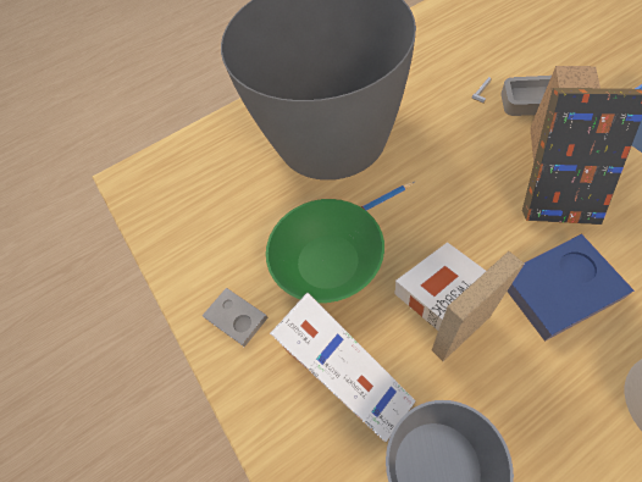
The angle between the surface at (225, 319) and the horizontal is 0 degrees.
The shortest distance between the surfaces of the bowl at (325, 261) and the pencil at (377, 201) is 23 millimeters.
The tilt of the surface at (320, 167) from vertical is 14 degrees.
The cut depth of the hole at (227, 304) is 3 millimeters.
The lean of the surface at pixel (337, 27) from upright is 9 degrees.
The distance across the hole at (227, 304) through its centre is 12 millimeters.
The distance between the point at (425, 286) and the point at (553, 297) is 132 millimeters.
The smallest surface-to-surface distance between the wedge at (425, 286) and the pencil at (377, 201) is 89 millimeters.
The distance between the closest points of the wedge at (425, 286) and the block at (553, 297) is 9 millimeters.
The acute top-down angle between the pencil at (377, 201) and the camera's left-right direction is 28 degrees.
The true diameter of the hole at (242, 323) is 21 millimeters.
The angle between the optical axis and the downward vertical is 32 degrees.
